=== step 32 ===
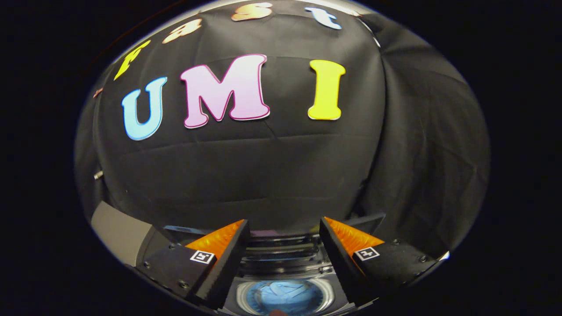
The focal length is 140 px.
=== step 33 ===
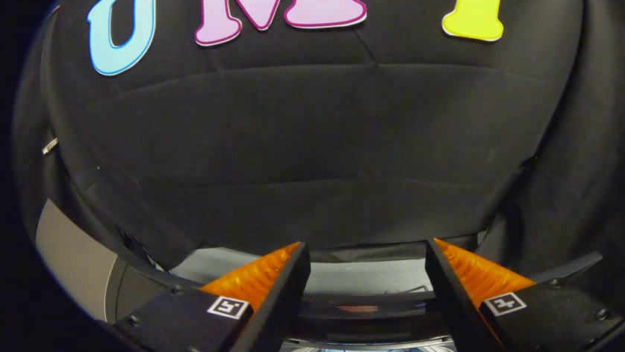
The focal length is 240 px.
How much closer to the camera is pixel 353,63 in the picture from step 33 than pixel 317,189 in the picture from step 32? 30.7 cm.
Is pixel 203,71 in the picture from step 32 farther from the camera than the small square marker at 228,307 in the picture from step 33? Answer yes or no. Yes.
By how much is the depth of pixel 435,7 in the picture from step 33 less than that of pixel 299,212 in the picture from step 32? 46.9 cm.
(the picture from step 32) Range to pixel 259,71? 43.4 cm.
